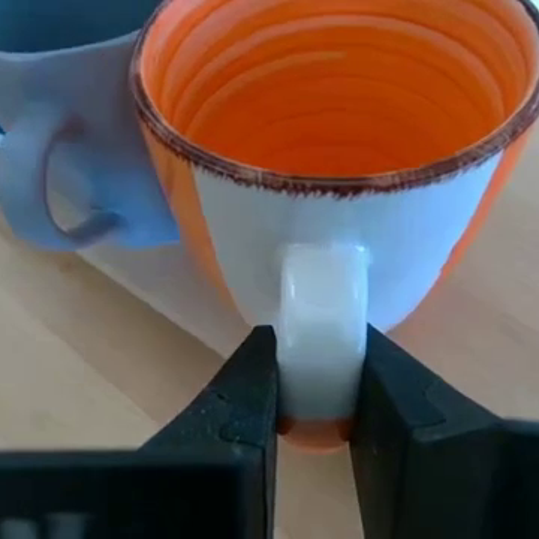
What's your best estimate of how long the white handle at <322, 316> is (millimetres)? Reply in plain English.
Maybe 32 millimetres.
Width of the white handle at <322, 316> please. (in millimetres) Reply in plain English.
My estimate is 16 millimetres.
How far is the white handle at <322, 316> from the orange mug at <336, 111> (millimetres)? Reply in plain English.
Somewhere around 79 millimetres.
